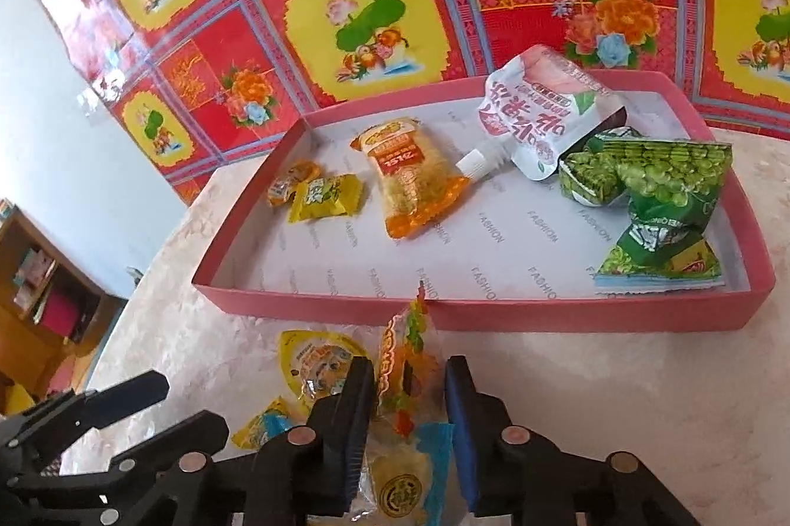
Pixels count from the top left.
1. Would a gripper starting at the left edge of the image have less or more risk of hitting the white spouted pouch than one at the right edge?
Less.
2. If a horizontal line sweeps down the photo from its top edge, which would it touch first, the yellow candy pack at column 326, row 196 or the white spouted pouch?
The white spouted pouch.
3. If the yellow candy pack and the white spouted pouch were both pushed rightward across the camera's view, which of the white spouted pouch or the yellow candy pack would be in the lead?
The white spouted pouch.
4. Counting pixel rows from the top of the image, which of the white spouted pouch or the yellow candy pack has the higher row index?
The yellow candy pack.
